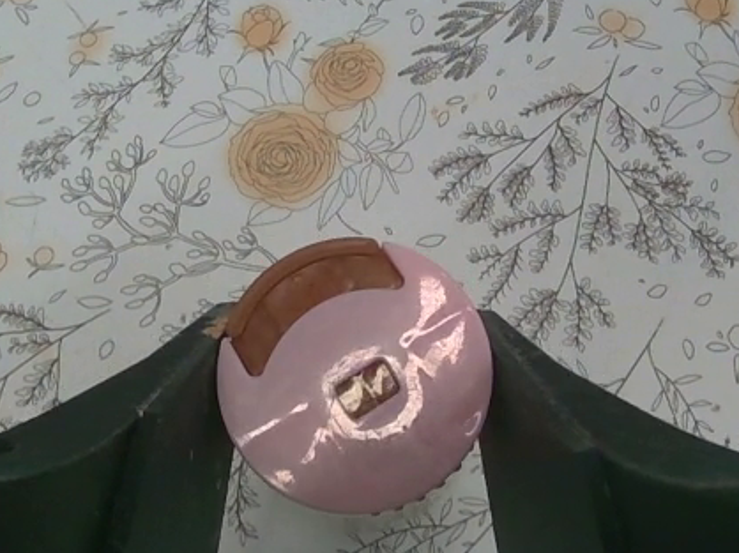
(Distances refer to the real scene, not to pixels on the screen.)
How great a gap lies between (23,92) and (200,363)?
19.4cm

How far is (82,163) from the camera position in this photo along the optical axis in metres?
0.25

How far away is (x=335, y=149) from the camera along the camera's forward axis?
0.25m

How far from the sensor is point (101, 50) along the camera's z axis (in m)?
0.26

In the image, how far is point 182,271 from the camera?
23.4 centimetres

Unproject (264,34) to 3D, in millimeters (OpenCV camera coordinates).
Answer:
(-40, -93, 261)

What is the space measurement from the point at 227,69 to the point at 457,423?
18.5 centimetres

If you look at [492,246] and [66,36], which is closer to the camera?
[492,246]

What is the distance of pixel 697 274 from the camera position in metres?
0.23

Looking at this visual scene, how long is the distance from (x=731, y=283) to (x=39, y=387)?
229mm

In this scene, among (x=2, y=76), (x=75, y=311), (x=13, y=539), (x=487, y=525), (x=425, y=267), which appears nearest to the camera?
(x=13, y=539)

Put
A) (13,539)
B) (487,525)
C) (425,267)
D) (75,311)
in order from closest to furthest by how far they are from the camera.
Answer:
(13,539) < (425,267) < (487,525) < (75,311)

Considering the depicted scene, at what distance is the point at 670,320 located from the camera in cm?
22.7

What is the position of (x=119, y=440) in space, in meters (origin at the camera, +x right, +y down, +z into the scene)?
(-0.029, 0.019, 0.080)

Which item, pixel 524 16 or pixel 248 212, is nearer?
pixel 248 212

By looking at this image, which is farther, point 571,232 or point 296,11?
point 296,11

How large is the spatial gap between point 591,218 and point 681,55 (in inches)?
3.03

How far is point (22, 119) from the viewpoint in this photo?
9.92 inches

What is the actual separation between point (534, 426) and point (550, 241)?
0.15m

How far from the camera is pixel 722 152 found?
24.4 cm

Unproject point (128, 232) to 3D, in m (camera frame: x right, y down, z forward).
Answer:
(-0.084, -0.015, 0.239)

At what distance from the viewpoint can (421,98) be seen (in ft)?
0.83

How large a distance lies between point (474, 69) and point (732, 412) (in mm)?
145
